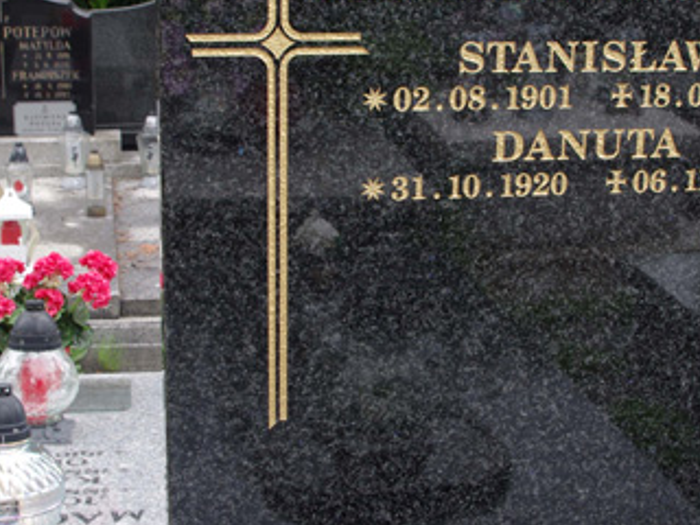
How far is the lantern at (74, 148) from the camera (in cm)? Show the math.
Edge pixels: (72, 108), (72, 188)
Actual size ≈ 32.8 cm
Size in the image = 188 − 108 = 80 px
Focal length ≈ 1400 px
Depth = focal length × actual size / size in the image = 1400 × 32.8 / 80 = 574.0 cm
